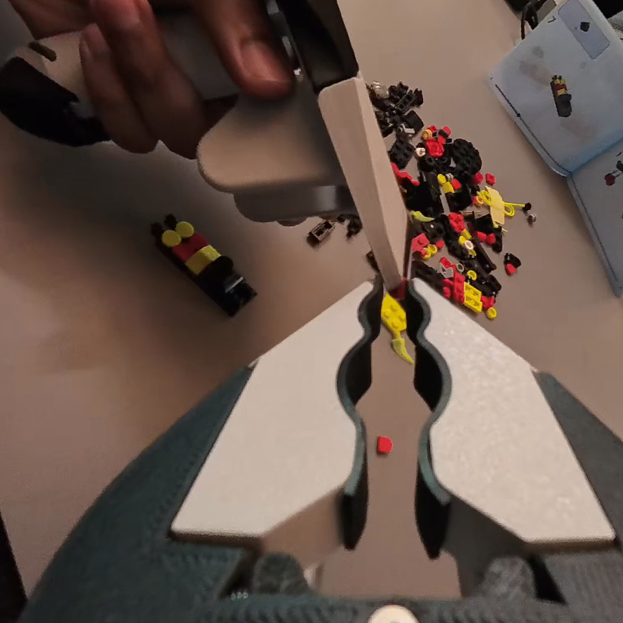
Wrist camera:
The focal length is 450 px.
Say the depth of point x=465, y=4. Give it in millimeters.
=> Roughly 466 mm
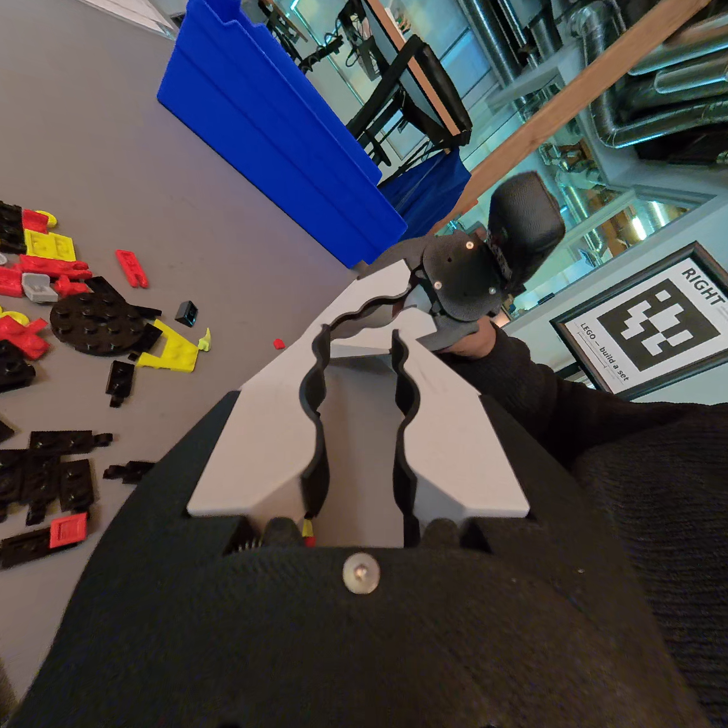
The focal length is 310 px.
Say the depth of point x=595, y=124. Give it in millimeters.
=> Roughly 3163 mm
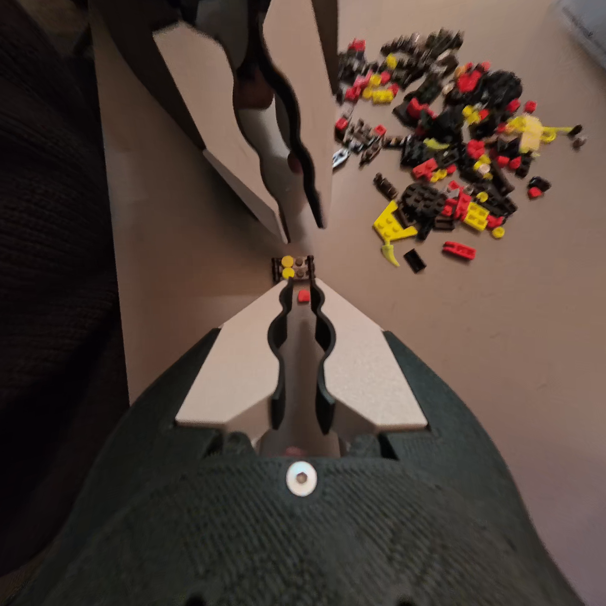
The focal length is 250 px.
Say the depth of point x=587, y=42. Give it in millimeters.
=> Roughly 243 mm
